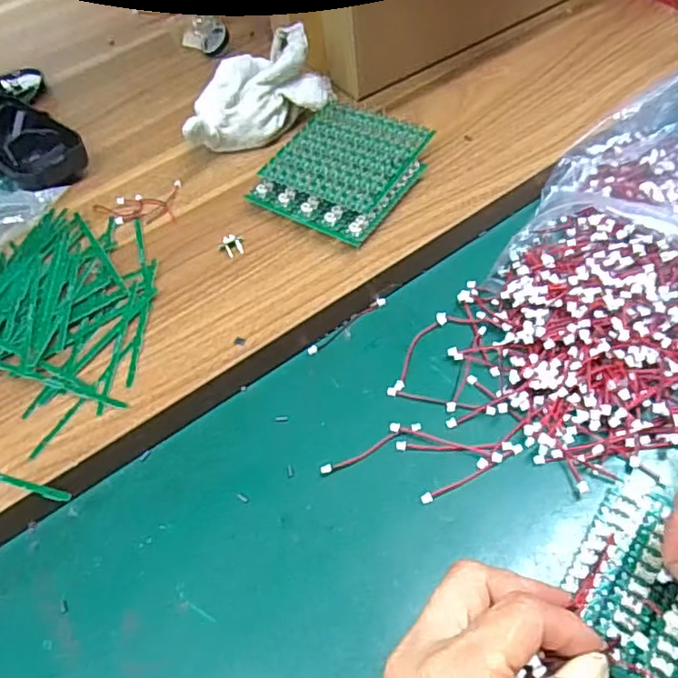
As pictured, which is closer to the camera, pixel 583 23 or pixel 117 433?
pixel 117 433

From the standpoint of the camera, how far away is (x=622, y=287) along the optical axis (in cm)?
30.9

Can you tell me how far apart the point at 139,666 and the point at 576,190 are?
360 mm

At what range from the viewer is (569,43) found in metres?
0.471

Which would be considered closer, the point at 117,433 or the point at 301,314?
the point at 117,433

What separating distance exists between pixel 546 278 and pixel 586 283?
0.072 ft

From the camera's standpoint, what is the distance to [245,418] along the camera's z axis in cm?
33.0

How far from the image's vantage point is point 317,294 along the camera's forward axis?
1.126 ft

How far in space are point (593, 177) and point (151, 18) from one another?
413 mm

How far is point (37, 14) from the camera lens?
572 millimetres

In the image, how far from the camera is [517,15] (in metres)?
0.494

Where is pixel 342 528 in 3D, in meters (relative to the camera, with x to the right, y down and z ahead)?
(0.002, 0.093, 0.291)

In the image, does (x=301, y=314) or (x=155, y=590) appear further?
(x=301, y=314)

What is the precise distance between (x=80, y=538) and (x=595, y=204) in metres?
0.347

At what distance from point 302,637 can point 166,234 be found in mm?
250

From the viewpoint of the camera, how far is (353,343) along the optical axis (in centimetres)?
35.3

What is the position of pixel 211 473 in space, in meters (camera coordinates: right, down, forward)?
(-0.067, 0.071, 0.314)

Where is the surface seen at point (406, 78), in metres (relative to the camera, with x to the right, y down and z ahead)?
(0.052, -0.199, 0.455)

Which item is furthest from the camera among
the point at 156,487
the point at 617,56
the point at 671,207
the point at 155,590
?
the point at 617,56

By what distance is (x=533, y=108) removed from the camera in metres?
0.424

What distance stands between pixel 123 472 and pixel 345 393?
12.7 centimetres

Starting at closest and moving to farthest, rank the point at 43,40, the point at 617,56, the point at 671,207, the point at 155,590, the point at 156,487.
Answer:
the point at 155,590, the point at 156,487, the point at 671,207, the point at 617,56, the point at 43,40

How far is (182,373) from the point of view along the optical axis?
32.1 centimetres
